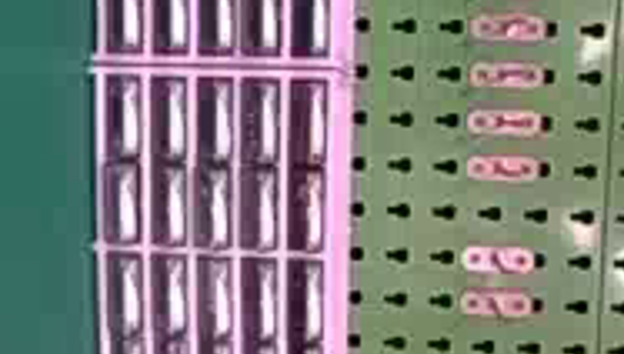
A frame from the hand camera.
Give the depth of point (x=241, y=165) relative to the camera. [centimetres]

65 cm.

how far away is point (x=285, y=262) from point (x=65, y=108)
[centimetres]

23 cm.

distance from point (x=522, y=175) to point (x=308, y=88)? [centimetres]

27 cm.

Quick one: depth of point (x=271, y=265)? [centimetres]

66 cm.

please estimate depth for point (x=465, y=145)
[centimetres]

77 cm.

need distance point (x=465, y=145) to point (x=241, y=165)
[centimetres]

26 cm.

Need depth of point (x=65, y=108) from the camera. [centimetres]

63 cm.

